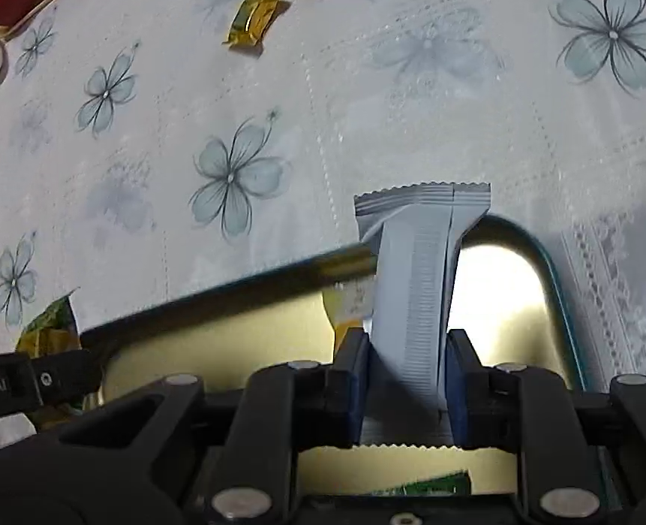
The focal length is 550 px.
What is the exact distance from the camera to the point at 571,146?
269 mm

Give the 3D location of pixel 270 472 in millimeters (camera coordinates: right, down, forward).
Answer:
(-7, 26, 68)

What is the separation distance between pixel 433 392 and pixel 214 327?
0.219m

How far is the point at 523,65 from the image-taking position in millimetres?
290

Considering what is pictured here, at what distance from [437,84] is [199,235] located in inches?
7.03

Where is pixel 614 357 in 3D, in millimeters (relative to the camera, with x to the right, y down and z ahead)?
(142, 50, 249)

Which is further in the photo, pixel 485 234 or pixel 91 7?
pixel 91 7

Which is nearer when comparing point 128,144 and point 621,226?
point 621,226

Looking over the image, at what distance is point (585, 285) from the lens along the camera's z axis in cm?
25.9

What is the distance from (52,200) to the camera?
44.8 centimetres

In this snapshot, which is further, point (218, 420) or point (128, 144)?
point (128, 144)

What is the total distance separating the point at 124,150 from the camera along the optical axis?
1.363 feet

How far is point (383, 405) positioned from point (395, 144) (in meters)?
0.206

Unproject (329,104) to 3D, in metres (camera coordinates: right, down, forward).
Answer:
(0.003, -0.098, 0.340)

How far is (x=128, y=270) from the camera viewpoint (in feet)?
1.265

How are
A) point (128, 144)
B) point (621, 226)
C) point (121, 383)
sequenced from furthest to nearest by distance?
1. point (128, 144)
2. point (121, 383)
3. point (621, 226)

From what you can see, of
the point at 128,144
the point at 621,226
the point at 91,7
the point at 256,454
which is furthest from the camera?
the point at 91,7

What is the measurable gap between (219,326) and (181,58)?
8.57 inches

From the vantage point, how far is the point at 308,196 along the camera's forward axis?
331 mm

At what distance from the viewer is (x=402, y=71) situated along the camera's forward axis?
323mm

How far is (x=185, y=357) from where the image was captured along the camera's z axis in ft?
1.114

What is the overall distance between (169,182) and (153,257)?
0.054m

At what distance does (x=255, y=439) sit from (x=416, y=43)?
0.301 meters
